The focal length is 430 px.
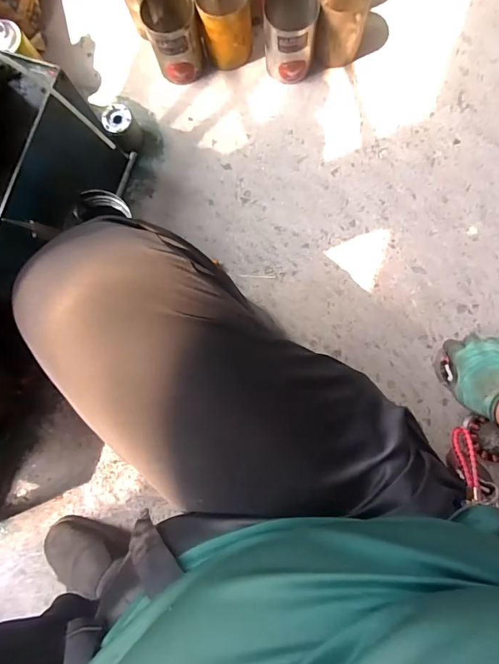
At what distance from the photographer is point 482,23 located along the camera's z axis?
2.619 ft

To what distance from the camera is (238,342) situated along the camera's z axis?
1.122 ft

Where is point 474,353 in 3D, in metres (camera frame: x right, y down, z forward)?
(0.332, 0.031, 0.635)

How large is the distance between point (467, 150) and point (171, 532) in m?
0.811

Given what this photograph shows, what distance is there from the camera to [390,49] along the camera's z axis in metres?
0.809

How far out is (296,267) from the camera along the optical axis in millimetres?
790

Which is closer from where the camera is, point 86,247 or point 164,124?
point 86,247

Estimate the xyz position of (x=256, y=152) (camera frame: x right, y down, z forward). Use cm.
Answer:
(1.4, -34.1, 80.8)

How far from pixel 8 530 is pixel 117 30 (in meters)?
0.974

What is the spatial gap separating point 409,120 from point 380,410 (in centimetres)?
63.7

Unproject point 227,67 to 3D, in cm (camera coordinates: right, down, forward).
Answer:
(-4.3, -51.3, 82.3)

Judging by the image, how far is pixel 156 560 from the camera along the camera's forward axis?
339mm

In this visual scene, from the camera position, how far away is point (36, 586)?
30.49 inches

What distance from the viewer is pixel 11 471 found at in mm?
792

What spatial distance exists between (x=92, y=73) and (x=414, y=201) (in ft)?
2.194

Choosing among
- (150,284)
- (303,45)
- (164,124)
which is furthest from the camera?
(164,124)

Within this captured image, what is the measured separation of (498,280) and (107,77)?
834 millimetres

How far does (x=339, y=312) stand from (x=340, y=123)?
357mm

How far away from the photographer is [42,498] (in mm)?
787

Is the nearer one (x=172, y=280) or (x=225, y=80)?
(x=172, y=280)

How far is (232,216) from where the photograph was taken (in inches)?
31.48

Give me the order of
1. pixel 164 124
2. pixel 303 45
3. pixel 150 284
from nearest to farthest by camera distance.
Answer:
pixel 150 284
pixel 303 45
pixel 164 124

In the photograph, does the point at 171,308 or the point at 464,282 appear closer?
the point at 171,308
